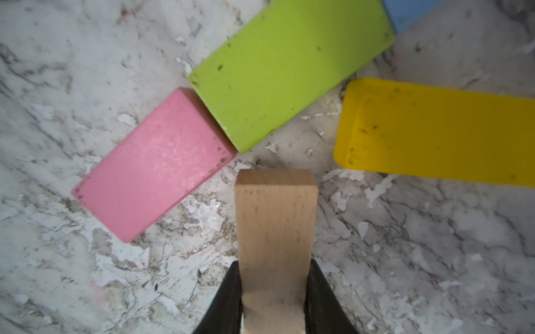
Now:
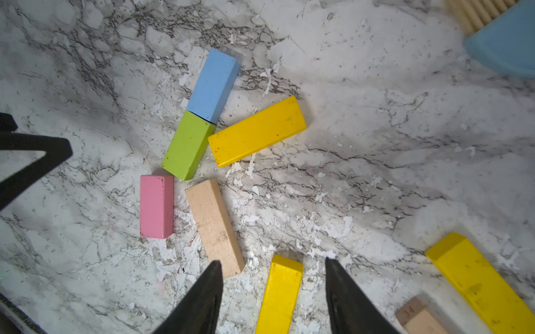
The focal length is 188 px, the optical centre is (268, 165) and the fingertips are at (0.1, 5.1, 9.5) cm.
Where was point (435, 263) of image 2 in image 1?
out of view
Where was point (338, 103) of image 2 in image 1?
out of view
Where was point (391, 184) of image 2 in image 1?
out of view
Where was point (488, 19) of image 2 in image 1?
out of view
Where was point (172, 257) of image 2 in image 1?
[138, 260]
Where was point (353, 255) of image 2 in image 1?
out of view
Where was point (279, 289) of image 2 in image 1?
out of view
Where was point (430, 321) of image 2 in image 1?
out of view
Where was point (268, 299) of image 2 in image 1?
out of view
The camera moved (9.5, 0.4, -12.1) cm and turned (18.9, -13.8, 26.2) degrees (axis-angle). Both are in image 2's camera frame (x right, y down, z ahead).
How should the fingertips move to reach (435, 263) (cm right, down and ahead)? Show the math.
In image 1: out of view, so can't triangulate
Depth by eye ≈ 15.7 cm
Right of the camera ≈ 14.0 cm
Down from the camera ≈ 7.7 cm
From the fingertips = (right, down, depth) - fingertips = (14.0, 7.7, 15.7) - (0.1, 5.1, 9.5) = (13.9, 2.6, 6.2) cm
Between the fingers? no
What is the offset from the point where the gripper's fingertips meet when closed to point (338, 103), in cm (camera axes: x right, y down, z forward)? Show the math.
In image 1: out of view, so can't triangulate
Depth by eye ≈ 17.6 cm
Right of the camera ≈ 6.5 cm
Down from the camera ≈ -5.4 cm
From the fingertips = (right, down, depth) - fingertips = (6.5, -5.4, 17.6) - (0.1, 5.1, 9.5) = (6.4, -10.5, 8.1) cm
Between the fingers? no
